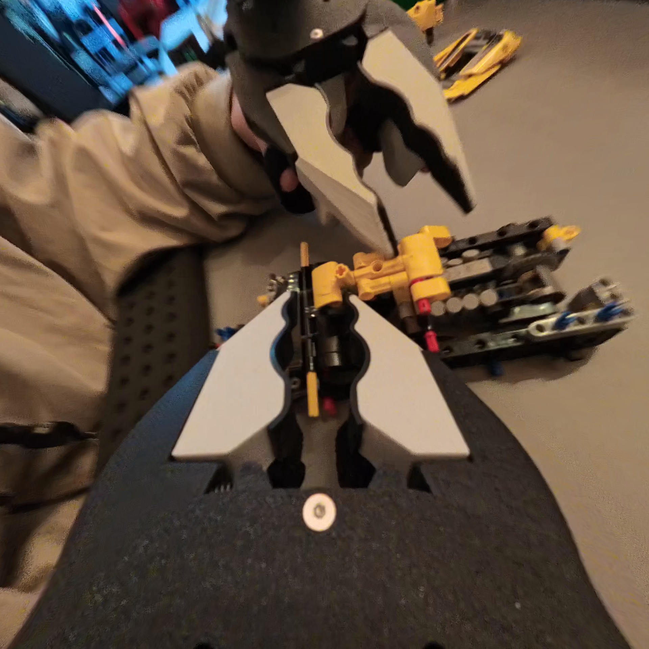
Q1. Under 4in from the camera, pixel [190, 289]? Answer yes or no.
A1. No

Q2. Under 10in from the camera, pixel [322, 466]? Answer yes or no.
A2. Yes

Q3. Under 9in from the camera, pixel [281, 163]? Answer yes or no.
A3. Yes

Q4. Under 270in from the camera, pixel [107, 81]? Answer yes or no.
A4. Yes

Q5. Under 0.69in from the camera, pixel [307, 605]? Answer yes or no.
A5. No

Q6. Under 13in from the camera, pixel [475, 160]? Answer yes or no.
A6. Yes

